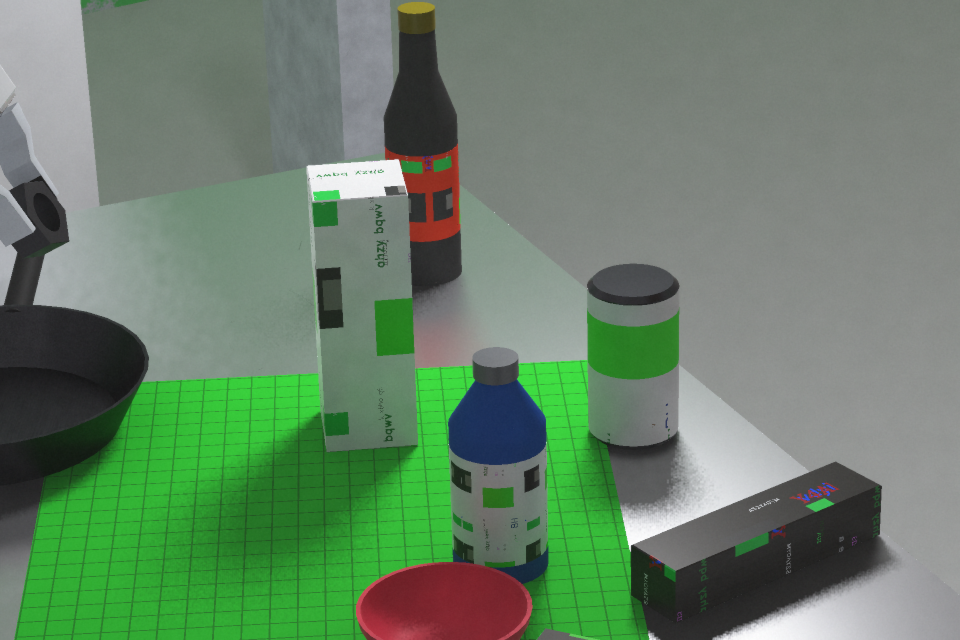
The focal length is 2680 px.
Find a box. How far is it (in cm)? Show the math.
Location: (754, 541)
Opposite edges: (740, 501), (772, 580)
Size in pixels = sqrt((772 - 740)^2 + (580 - 501)^2) = 85 px
True size ≈ 5.7 cm
Depth = focal length * true size / size in pixels = 2680 * 5.7 / 85 = 179.7 cm
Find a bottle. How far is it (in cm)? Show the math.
Location: (499, 471)
Opposite edges: (495, 347), (499, 570)
Size in pixels = sqrt((499 - 495)^2 + (570 - 347)^2) = 223 px
True size ≈ 14.9 cm
Depth = focal length * true size / size in pixels = 2680 * 14.9 / 223 = 179.1 cm
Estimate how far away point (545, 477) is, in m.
1.76
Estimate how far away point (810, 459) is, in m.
3.45
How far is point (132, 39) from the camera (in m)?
5.03
